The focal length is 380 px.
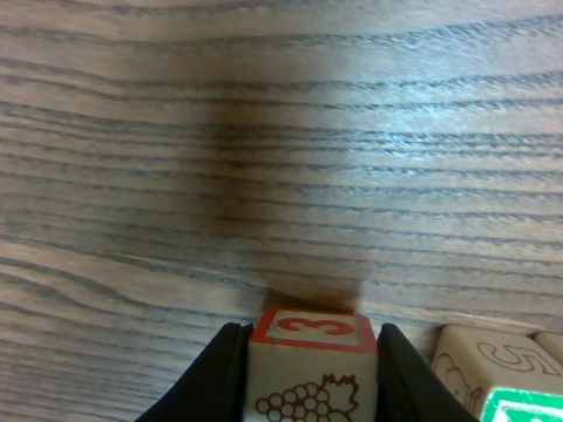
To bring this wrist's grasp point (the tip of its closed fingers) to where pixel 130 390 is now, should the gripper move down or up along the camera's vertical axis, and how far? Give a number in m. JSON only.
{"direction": "down", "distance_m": 0.025}

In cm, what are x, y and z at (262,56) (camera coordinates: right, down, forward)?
(-0.5, -4.2, 10.3)

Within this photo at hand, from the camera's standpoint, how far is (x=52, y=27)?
10.4 centimetres

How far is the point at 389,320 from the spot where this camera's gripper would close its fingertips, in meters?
0.038

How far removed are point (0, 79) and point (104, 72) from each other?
0.094ft

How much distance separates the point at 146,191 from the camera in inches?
4.41

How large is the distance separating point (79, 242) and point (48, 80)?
1.81 inches

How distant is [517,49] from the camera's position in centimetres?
10.0

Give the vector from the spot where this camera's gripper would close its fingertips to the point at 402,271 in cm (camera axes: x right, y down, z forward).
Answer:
(3.3, -1.6, 1.9)

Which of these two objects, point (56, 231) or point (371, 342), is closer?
point (371, 342)

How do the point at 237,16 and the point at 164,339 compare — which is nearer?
the point at 237,16

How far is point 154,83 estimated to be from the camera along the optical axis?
106 mm

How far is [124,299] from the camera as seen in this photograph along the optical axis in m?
0.119

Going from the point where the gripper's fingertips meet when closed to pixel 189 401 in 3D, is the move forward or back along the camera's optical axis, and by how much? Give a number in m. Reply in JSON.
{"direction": "back", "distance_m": 0.035}

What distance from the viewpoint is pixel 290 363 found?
3.19 inches

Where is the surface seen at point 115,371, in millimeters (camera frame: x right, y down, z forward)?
(-53, 52, 124)

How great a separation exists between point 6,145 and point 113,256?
0.139 feet

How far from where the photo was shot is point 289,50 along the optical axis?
4.04 inches

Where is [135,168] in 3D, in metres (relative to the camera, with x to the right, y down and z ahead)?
(-0.042, -0.012, 0.111)

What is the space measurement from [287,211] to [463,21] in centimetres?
7.0

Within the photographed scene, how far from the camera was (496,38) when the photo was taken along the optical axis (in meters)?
0.100

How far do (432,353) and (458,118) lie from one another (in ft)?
0.240

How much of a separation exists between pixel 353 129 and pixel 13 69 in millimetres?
94

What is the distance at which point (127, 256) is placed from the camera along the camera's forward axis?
116mm
